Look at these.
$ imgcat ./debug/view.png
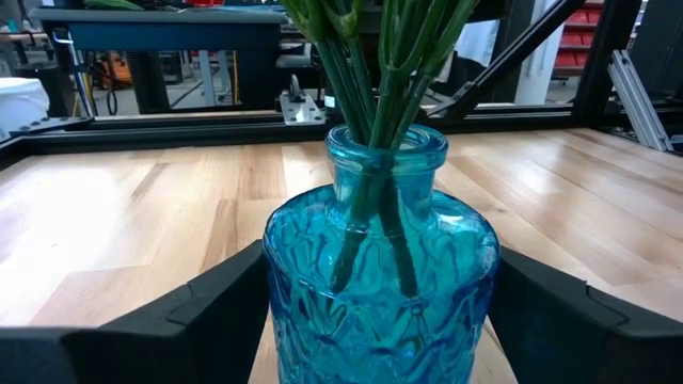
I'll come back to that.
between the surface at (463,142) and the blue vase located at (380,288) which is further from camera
The more distant is the surface at (463,142).
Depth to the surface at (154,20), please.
The camera is 0.647 m from the surface at (154,20).
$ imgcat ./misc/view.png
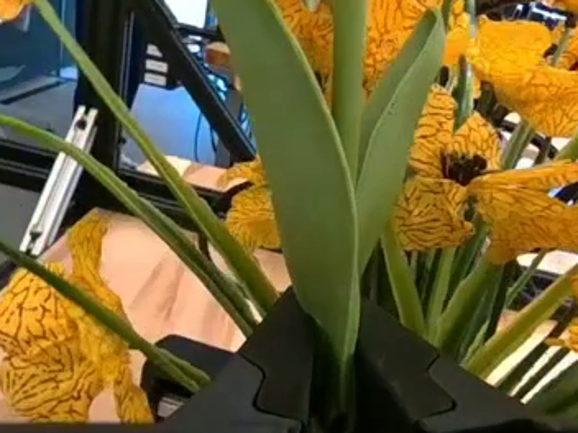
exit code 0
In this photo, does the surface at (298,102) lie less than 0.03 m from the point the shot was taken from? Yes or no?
No.
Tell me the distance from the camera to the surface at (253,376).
I'd estimate 0.068 m.
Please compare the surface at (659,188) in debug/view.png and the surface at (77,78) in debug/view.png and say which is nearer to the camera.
The surface at (659,188) in debug/view.png, it seems.
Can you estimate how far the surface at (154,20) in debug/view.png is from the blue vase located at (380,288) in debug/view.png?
approx 0.765 m
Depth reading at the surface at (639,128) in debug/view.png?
Depth: 0.433 m.
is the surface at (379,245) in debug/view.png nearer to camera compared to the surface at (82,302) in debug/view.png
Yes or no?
Yes.
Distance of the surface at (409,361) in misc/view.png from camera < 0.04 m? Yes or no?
No.
